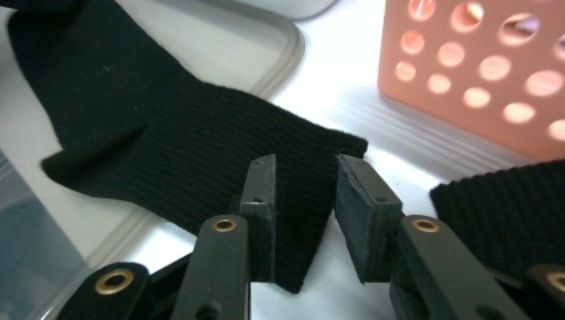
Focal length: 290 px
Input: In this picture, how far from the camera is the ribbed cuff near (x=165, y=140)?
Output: Roughly 14.8cm.
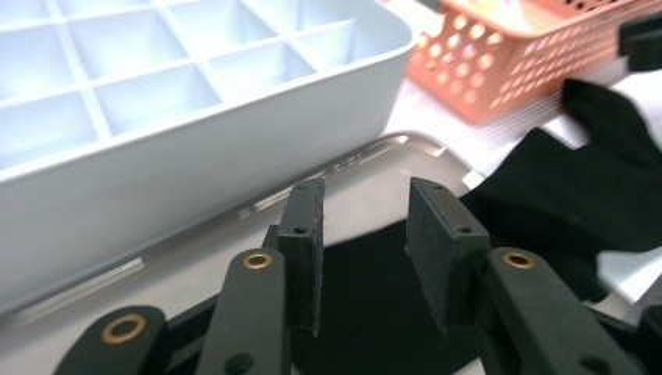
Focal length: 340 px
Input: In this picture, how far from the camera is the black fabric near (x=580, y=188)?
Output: Roughly 22.9cm.
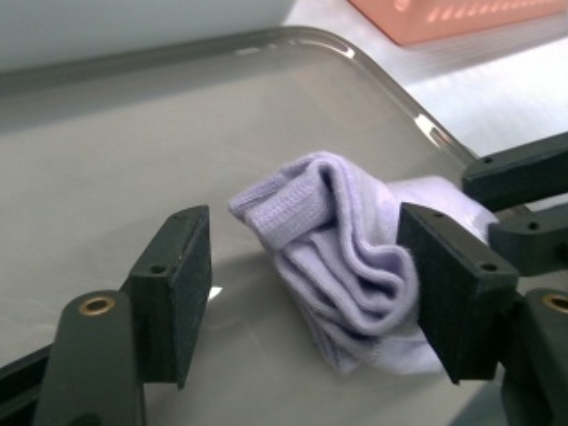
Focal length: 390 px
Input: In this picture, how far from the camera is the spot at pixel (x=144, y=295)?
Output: Roughly 6.9cm.
